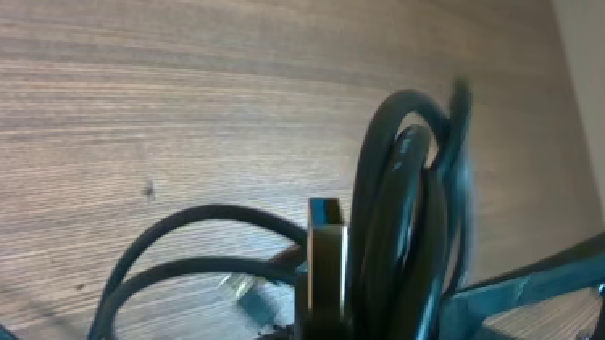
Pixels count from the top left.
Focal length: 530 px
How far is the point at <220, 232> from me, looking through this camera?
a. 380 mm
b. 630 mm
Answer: a. 380 mm
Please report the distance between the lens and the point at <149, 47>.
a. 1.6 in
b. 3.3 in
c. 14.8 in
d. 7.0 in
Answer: c. 14.8 in
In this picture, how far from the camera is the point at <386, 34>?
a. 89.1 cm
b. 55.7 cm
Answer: b. 55.7 cm
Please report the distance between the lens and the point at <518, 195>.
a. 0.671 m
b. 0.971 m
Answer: a. 0.671 m
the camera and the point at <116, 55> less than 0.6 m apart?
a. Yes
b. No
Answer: a. Yes
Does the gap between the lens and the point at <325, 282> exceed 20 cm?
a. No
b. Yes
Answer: a. No
